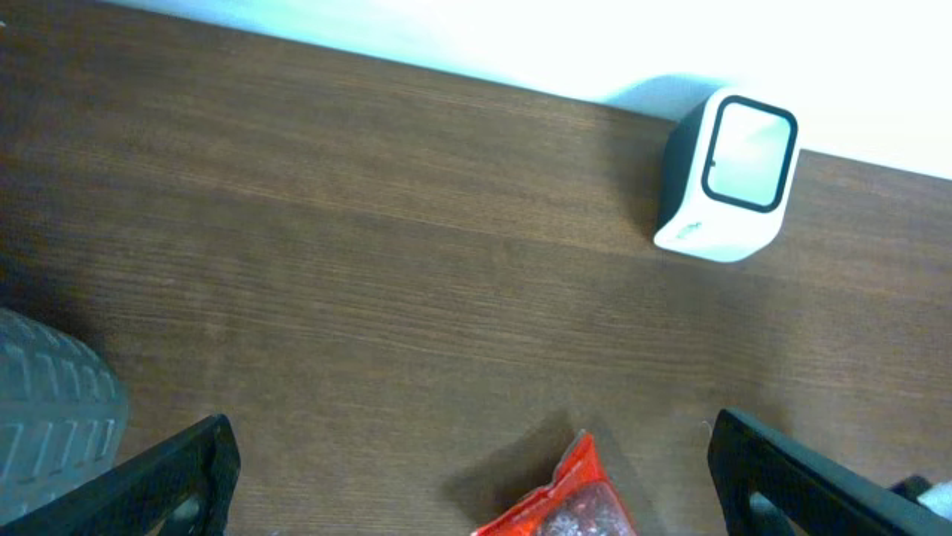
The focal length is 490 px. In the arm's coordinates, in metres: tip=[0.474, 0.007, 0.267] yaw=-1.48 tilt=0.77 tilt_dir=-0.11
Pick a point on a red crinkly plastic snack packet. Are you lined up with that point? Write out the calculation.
Red crinkly plastic snack packet: pixel (573, 506)
Spot straight below the gripper: (404, 423)
Error right in the image ~ 0.117 m
Error up in the image ~ -0.054 m
Image right, in the arm's axes = (cos(yaw), sin(yaw)) = (cos(-1.48), sin(-1.48)) = (0.091, -0.996)
Image up, in the arm's axes = (-sin(yaw), cos(yaw)) = (0.996, 0.091)
Move = error right * image right + error up * image up = 0.117 * (0.091, -0.996) + (-0.054) * (0.996, 0.091) = (-0.043, -0.121) m
New position = tip + move = (0.474, 0.007) + (-0.043, -0.121) = (0.431, -0.114) m
Distance to move = sqrt((-0.043)**2 + (-0.121)**2) = 0.128 m
Lined up (within 0.02 m)? 0.128 >= 0.02, so no
